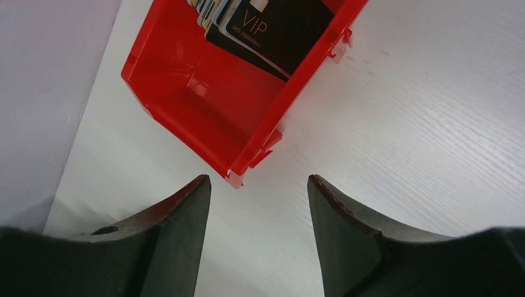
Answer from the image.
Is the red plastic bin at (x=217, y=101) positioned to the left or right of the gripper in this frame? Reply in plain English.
Left!
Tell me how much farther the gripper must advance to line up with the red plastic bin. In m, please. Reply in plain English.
About 0.127 metres.
